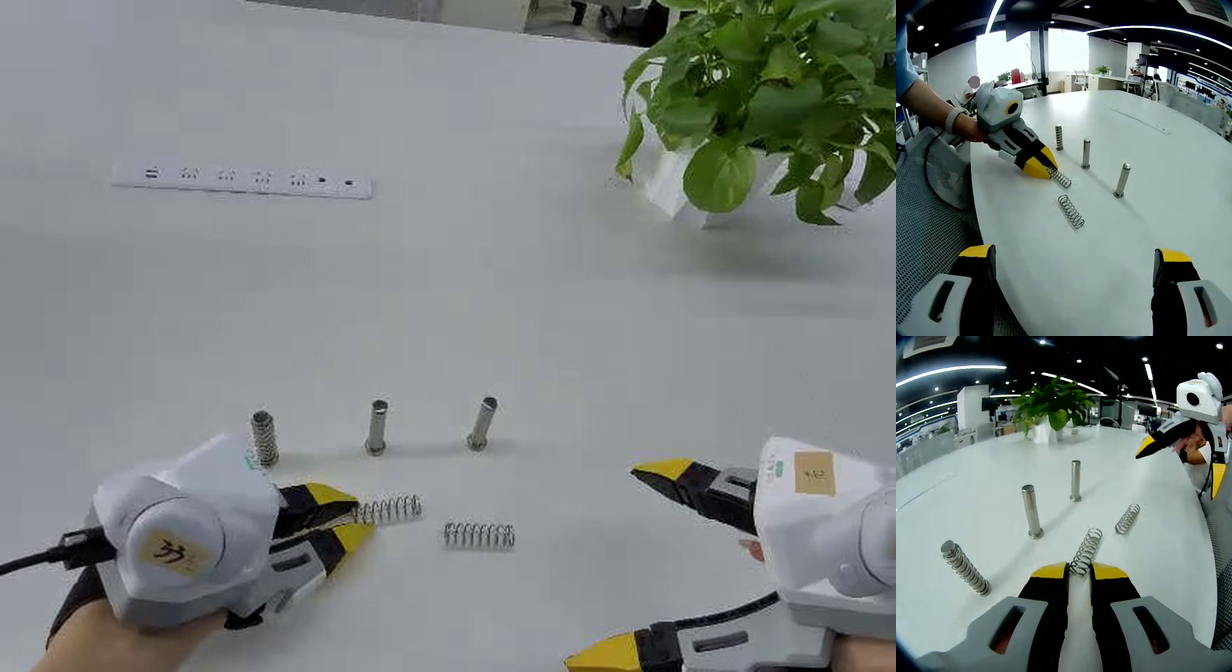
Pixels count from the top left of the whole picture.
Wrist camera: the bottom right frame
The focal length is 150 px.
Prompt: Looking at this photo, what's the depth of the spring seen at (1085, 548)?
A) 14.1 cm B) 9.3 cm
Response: A

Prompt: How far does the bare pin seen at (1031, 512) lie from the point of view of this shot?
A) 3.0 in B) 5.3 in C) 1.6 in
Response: B

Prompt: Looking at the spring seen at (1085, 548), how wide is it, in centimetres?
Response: 1.8 cm.

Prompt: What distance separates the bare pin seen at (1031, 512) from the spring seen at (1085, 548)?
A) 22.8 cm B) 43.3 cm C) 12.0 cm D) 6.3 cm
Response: D

